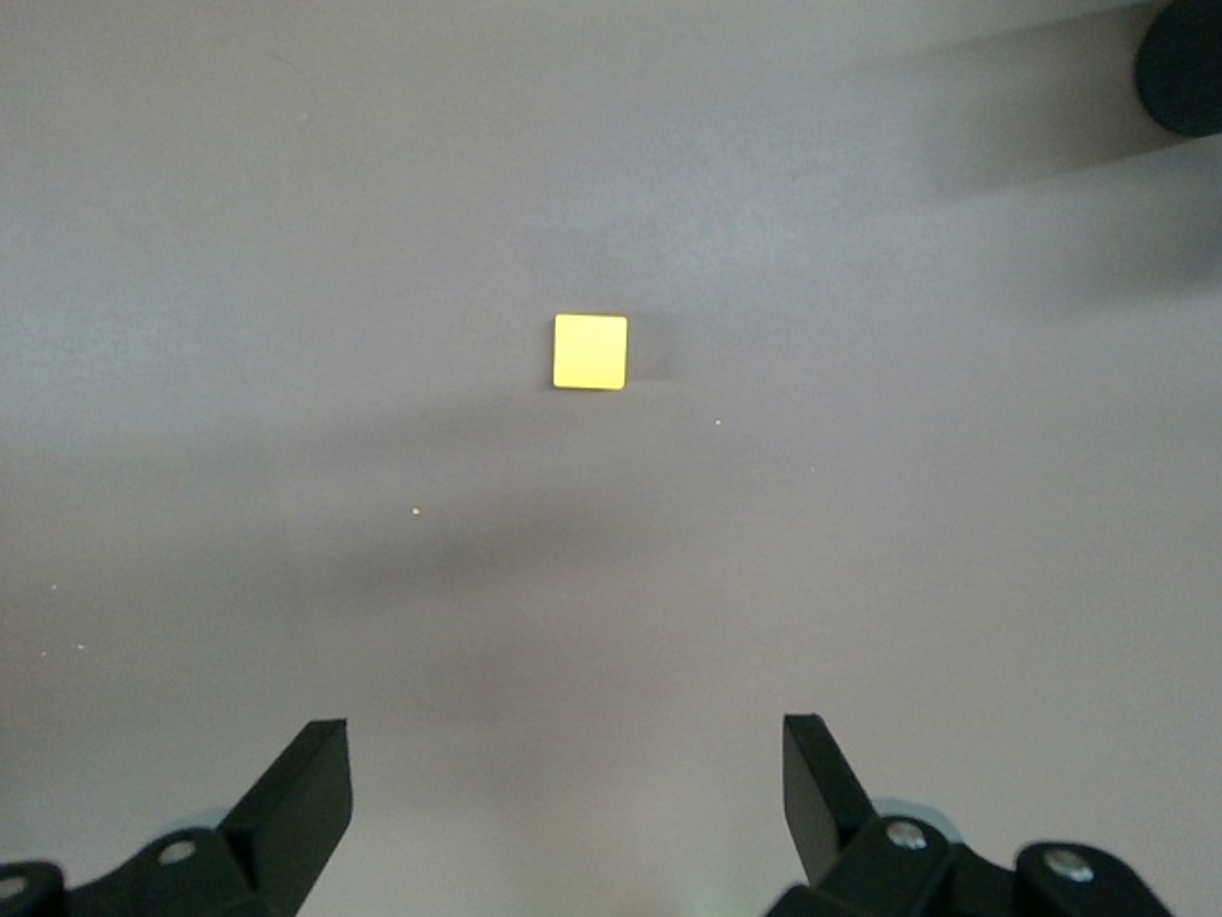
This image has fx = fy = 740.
Input: width of the block?
1. 2.7 centimetres 2. 5.3 centimetres
Output: 2. 5.3 centimetres
Input: what is distance of the block to the camera
1. 97.5 centimetres 2. 26.6 centimetres 3. 50.9 centimetres
Output: 3. 50.9 centimetres
